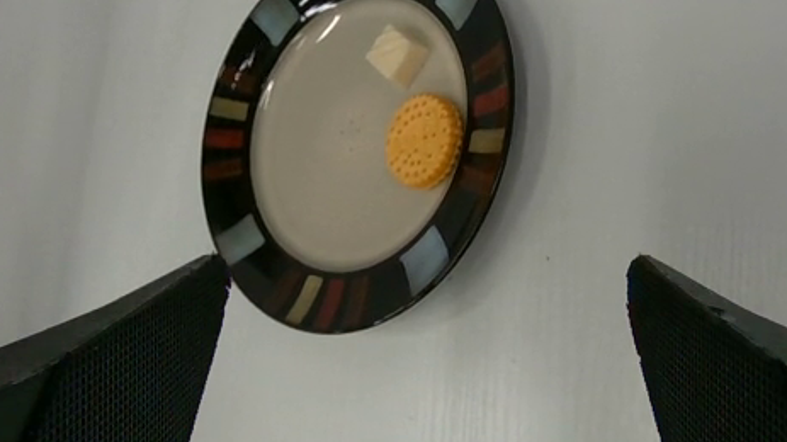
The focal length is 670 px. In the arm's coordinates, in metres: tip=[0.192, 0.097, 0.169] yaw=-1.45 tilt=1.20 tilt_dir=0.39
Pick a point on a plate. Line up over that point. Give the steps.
Plate: at (330, 247)
Spot straight below the gripper: (644, 295)
Gap right in the picture ≈ -0.168 m
Gap up in the picture ≈ 0.032 m
Picture right, in the arm's axes = (cos(yaw), sin(yaw)) = (cos(-1.45), sin(-1.45)) = (0.121, -0.993)
Picture up, in the arm's axes = (-sin(yaw), cos(yaw)) = (0.993, 0.121)
Move = gap right × picture right + gap up × picture up = -0.168 × (0.121, -0.993) + 0.032 × (0.993, 0.121) = (0.011, 0.171) m
Target = tip + move = (0.192, 0.097) + (0.011, 0.171) = (0.203, 0.268) m
Length of the move = √(0.011² + 0.171²) = 0.171 m
Already lined up (within 0.02 m)? 0.171 ≥ 0.02, so no
